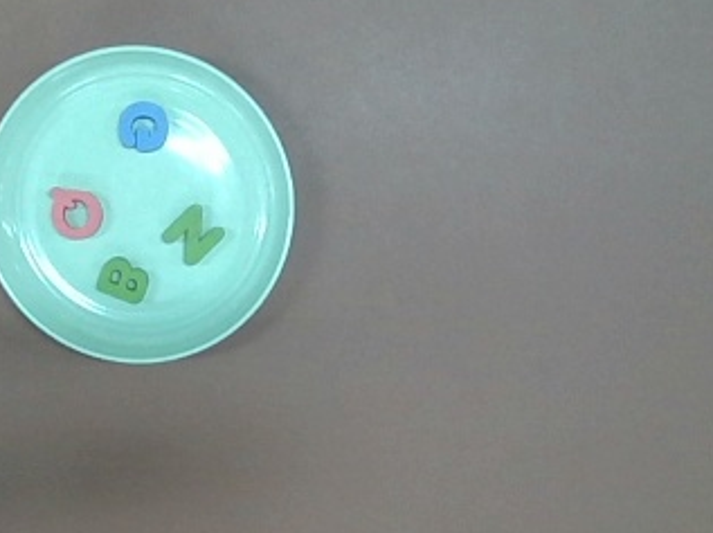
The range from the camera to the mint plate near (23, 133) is 536 mm.
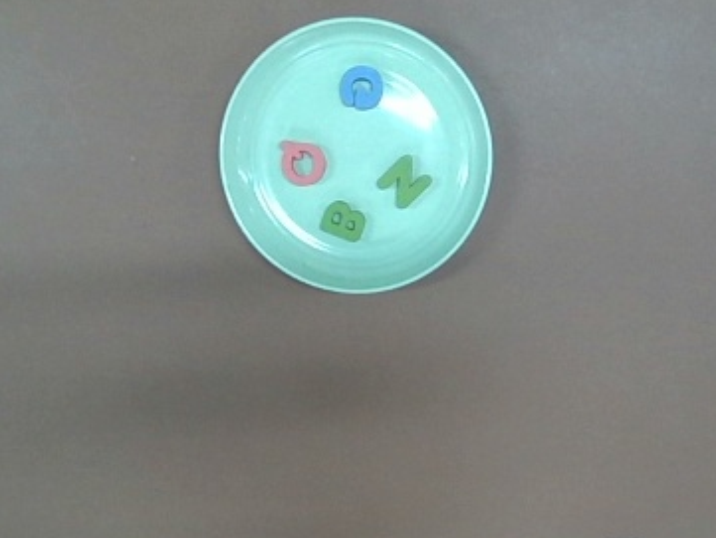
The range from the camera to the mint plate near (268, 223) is 586 mm.
